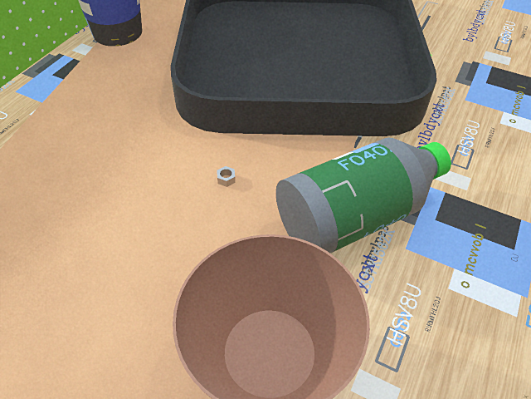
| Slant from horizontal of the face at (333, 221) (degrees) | 52° |
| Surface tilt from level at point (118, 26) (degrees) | 84° |
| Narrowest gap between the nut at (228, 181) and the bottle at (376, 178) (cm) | 5.6 centimetres |
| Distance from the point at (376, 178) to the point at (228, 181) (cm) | 13.8 centimetres |
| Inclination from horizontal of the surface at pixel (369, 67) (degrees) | 0° |
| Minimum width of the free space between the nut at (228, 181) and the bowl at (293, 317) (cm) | 11.1 centimetres |
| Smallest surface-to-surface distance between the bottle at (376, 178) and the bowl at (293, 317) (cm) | 1.8 centimetres |
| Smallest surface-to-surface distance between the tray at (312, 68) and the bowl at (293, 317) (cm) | 16.8 centimetres |
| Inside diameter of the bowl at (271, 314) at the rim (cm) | 11.6 centimetres |
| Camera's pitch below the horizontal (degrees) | 50° |
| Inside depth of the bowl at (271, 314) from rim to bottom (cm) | 5.7 centimetres |
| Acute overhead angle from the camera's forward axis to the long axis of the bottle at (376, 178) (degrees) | 60° |
